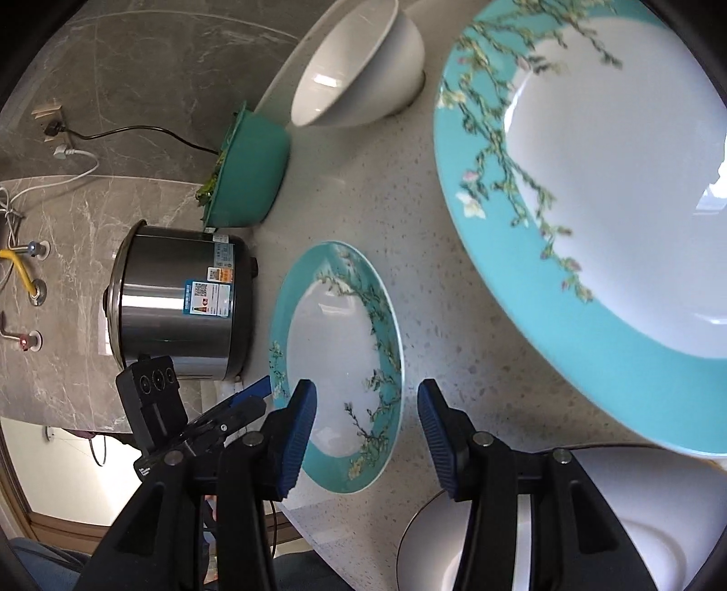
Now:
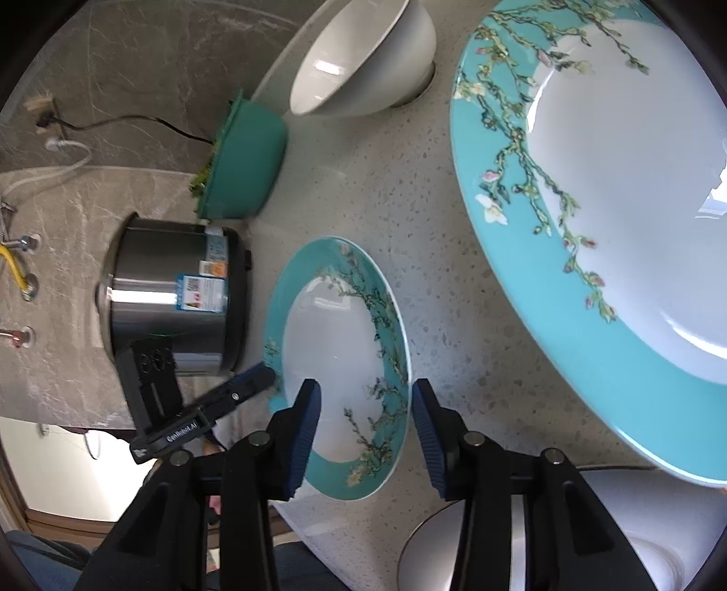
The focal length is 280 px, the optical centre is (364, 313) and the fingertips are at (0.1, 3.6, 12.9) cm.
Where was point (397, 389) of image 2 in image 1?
[392, 378]
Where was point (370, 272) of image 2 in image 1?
[366, 271]
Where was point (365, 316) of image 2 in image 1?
[362, 313]
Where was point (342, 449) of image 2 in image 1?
[343, 443]
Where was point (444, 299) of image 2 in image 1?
[435, 294]
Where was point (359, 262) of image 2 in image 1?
[356, 263]
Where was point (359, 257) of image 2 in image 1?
[356, 258]
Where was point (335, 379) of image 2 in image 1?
[336, 376]
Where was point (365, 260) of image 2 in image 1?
[362, 261]
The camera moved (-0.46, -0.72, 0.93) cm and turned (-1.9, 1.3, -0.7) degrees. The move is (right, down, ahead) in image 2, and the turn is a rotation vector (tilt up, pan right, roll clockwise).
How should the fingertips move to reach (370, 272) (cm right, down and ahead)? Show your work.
In image 1: (366, 271)
Lens distortion: too large to triangulate
Depth ≈ 15.2 cm
Right of the camera = (x - centre x) · depth / focal length = (370 - 364) · 15.2 / 280 = 0.3 cm
Down from the camera = (y - centre y) · depth / focal length = (272 - 313) · 15.2 / 280 = -2.2 cm
Offset = (right, down, depth) - fingertips = (0.3, -2.2, 15.2) - (0.1, 3.6, 12.9) = (0.2, -5.8, 2.3) cm
Between the fingers? no
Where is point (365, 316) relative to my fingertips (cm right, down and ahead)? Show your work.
In image 1: (362, 313)
Lens distortion: small
With the camera's turn undone = (362, 313) rotated by (1.9, -1.3, 0.7) degrees = (356, 304)
Shift in y = 304 - 316 = -12 px
Pixels from centre = 304 - 313 = -9 px
Depth = (focal length · move down - pixels from centre · move ahead) / shift = (280 · (-0.72) - (-9) · 0.93) / (-12) = (-201.6 - (-8.37)) / (-12) = -193.23 / (-12) = 16.1 cm
Right of the camera = (x - centre x) · depth / focal length = (365 - 364) · 16.1 / 280 = 0.1 cm
Down from the camera = (y - centre y) · depth / focal length = (316 - 313) · 16.1 / 280 = 0.2 cm
Offset = (right, down, depth) - fingertips = (0.1, 0.2, 16.1) - (0.1, 3.6, 12.9) = (0.0, -3.4, 3.2) cm
Between the fingers? no
